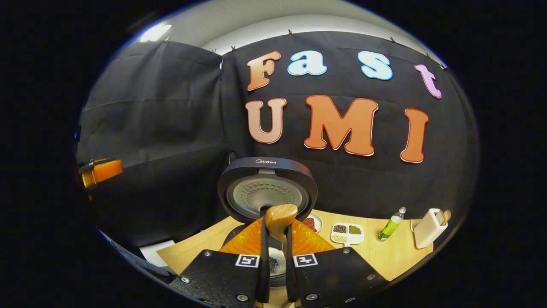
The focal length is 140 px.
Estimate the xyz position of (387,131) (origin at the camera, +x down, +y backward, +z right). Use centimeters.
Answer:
(-14.2, -49.6, 55.6)

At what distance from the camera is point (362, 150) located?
58.1 centimetres

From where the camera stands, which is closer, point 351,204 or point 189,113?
point 351,204

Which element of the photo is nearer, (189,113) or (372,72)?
(372,72)

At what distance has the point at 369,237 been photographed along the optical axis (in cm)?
40.9

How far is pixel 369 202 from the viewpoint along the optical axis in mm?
591

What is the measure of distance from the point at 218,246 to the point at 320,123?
2.623 ft

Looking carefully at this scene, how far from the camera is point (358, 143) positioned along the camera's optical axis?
58.5 centimetres

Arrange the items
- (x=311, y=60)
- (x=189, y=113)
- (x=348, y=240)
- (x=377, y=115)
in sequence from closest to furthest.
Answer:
(x=348, y=240) < (x=377, y=115) < (x=311, y=60) < (x=189, y=113)

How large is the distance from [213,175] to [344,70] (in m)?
1.167

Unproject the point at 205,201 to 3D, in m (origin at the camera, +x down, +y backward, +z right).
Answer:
(0.378, -0.895, -0.523)

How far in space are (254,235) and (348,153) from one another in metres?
0.658

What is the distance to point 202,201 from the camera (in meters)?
0.874

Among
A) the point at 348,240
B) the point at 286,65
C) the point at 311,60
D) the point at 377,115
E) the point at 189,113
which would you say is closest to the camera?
the point at 348,240

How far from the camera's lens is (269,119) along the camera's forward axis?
82.4 centimetres

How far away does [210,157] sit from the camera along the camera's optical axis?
93.2 cm

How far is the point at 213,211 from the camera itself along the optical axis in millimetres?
961

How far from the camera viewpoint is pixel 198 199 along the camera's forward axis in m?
0.840

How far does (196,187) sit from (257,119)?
67.8cm

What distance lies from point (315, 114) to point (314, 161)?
281 mm

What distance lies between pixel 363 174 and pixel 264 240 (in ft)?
2.244

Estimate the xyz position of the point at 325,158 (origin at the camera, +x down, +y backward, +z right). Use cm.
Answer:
(0.6, -68.7, 26.5)

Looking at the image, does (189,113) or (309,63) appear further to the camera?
(189,113)
